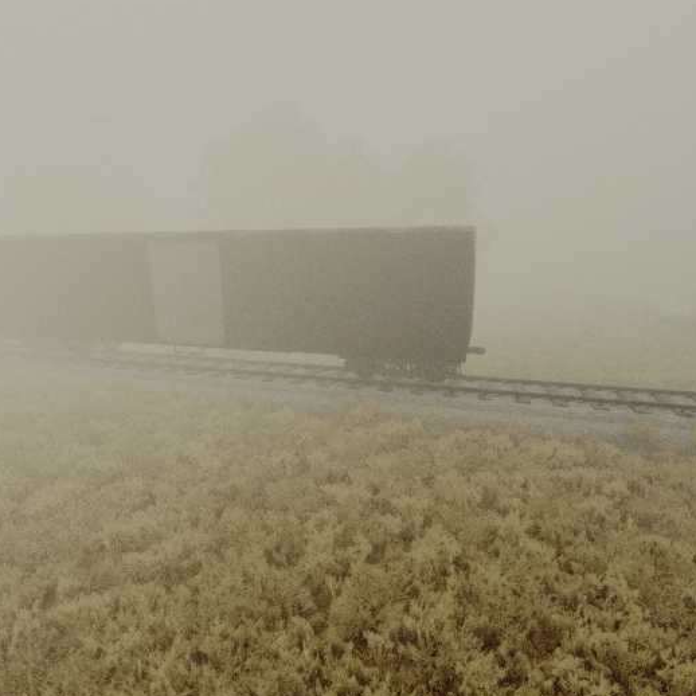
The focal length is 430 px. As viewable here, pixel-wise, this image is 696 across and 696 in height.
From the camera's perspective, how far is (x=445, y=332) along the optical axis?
491 inches

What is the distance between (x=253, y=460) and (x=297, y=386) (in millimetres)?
5004

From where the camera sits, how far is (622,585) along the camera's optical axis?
5316mm

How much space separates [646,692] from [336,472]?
6.02 meters

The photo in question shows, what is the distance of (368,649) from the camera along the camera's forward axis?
506 centimetres

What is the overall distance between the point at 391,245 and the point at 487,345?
41.6 feet

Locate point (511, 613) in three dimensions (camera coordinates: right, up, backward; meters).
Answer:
(1.98, -3.21, -4.99)

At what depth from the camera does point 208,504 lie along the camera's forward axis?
7.63m

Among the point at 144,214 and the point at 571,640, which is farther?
the point at 144,214

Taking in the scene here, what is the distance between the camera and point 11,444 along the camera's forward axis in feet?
31.6

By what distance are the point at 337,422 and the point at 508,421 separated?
15.3 feet

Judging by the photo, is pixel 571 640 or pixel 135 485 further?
pixel 135 485

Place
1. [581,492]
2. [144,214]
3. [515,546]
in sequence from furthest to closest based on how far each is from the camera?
1. [144,214]
2. [581,492]
3. [515,546]

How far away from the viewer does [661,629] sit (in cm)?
492

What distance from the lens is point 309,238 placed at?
13.1 m

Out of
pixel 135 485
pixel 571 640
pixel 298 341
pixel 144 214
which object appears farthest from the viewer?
pixel 144 214

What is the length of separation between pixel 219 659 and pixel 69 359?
1681cm

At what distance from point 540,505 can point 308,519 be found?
4.07m

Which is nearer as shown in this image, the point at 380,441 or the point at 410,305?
the point at 380,441

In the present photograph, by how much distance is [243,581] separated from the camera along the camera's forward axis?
19.2ft

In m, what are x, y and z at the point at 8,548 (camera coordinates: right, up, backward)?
(-5.12, -3.04, -6.49)

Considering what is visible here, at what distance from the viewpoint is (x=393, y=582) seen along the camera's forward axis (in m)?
5.37

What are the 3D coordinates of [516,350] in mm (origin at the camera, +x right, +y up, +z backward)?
(8482, -125, -21351)
